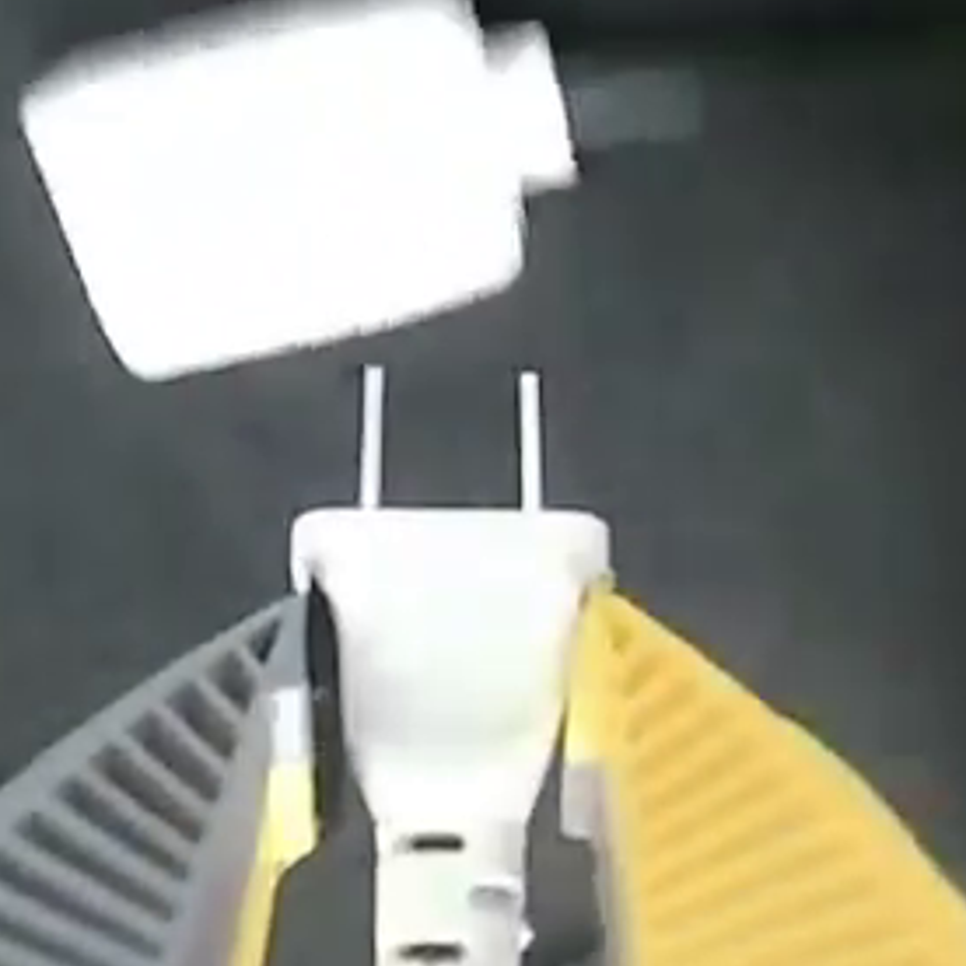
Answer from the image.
What is the Euclidean distance between the white two-prong plug located at (442, 582) and the white outlet socket located at (288, 176)? Report lengths in inches. No need to be exact. Answer in JSON.
Answer: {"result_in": 3}
Exceeds 2.6 in in width: the white outlet socket located at (288, 176)? Answer in JSON.
Answer: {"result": false}
Which of the two, the white outlet socket located at (288, 176) or the white two-prong plug located at (442, 582), is further from the camera? Answer in JSON.
Answer: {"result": "white outlet socket"}
